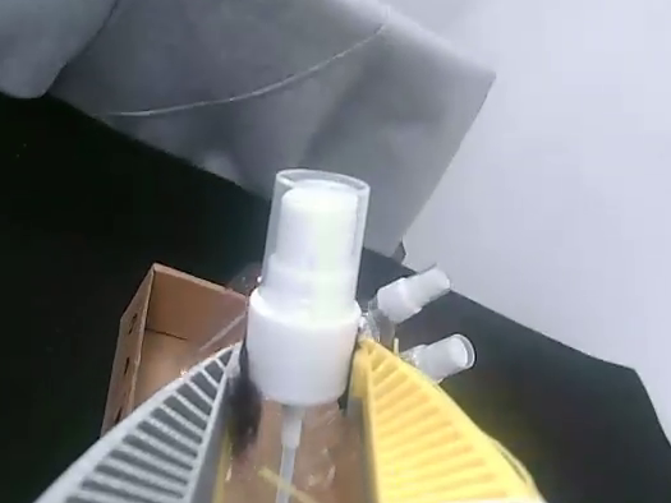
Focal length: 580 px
Comparing the plain white wall @ (619,141) and the spot at pixel (161,106), the more distant object is the plain white wall @ (619,141).
The camera is separated from the spot at pixel (419,51) by nineteen inches.
A straight line from the spot at pixel (584,5) to the plain white wall @ (619,141) would be ten inches long.
Seen from the camera, the spot at pixel (440,220) lies at a depth of forty-five inches.
Taking depth into account, the spot at pixel (656,22) and the spot at pixel (419,51) are twenty-four inches apart.
The estimated depth of the spot at pixel (584,5) from the camera is thirty-nine inches.
The spot at pixel (330,141) lies at roughly twenty-one inches from the camera.
Of the spot at pixel (311,361) and the spot at pixel (656,22), the camera is closer to the spot at pixel (311,361).
